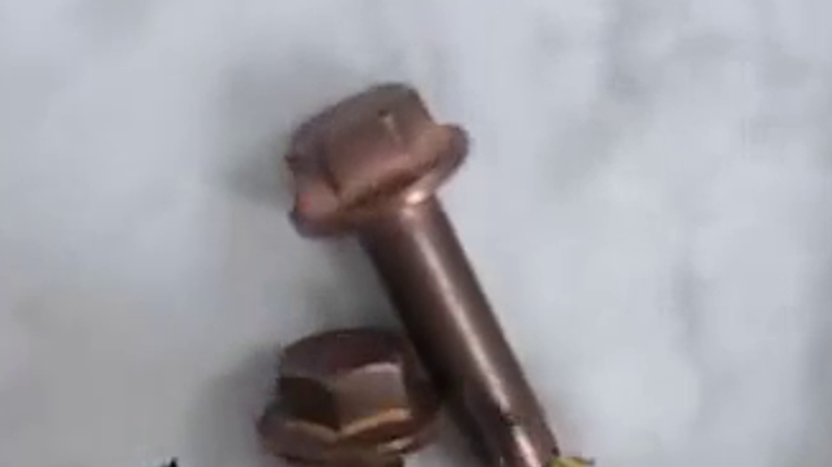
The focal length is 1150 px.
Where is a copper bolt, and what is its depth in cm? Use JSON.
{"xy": [371, 159], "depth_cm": 11.5}
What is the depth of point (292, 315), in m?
0.13
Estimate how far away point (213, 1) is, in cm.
12.6
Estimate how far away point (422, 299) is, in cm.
12.3
